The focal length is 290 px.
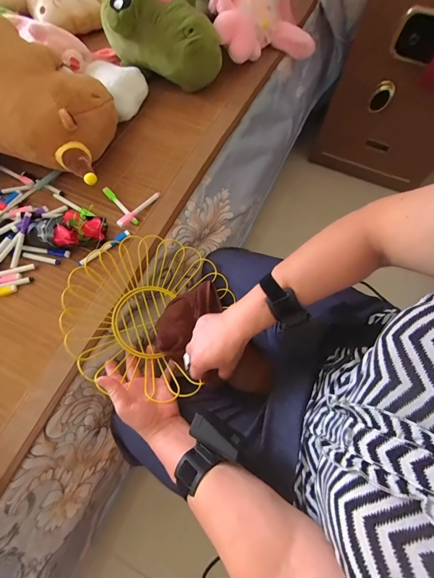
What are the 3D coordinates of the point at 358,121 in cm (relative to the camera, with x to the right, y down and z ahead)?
(51.7, -61.2, 106.8)

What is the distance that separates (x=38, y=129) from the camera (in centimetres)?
53.5

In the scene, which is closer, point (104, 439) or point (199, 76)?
point (104, 439)

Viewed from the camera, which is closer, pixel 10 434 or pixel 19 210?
pixel 10 434

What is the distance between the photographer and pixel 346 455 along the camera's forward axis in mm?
223

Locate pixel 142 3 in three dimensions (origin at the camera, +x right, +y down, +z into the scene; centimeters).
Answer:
(-16.1, -61.7, 63.4)

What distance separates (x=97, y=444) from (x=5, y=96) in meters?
0.641

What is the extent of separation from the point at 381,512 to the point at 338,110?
1.203m

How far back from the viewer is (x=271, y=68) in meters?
0.753

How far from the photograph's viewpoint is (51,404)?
1.520 ft

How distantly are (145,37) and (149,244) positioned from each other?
1.574 ft

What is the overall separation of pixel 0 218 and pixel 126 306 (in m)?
0.297

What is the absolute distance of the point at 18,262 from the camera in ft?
1.829

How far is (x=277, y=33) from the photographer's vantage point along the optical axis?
2.538ft

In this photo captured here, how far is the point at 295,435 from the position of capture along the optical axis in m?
0.379

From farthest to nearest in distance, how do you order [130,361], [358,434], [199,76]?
[199,76], [130,361], [358,434]

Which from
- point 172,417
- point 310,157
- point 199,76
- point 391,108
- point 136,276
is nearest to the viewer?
point 172,417

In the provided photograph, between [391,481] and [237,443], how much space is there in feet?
0.637

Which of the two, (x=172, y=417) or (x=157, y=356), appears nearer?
(x=172, y=417)

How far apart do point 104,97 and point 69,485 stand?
73.3 centimetres

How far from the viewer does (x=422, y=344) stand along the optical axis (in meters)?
0.206

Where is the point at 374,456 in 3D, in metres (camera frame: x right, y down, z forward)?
(0.110, 0.117, 0.205)

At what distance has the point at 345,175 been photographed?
4.160 ft
